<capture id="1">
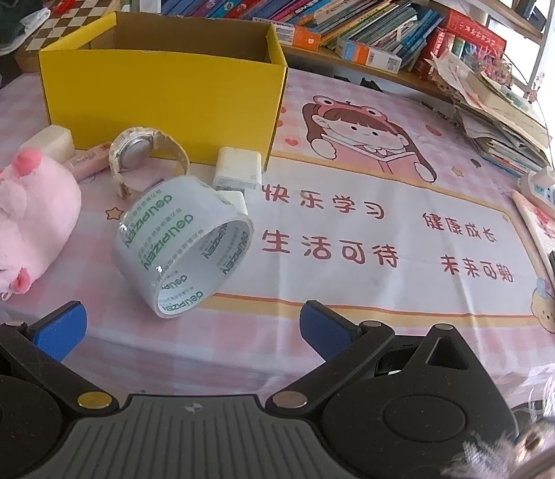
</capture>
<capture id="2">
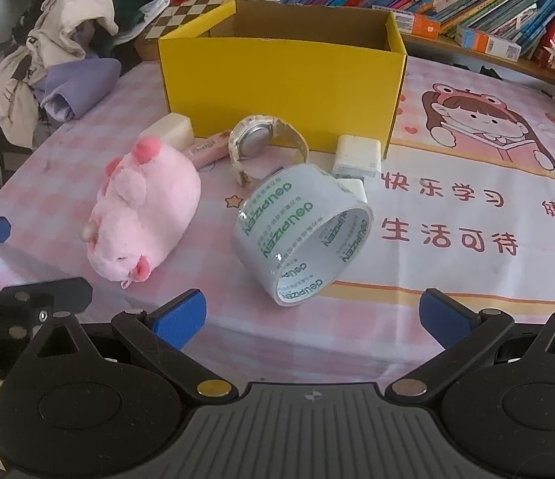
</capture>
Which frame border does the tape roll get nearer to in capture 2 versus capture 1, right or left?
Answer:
Right.
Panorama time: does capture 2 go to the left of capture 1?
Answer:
Yes.
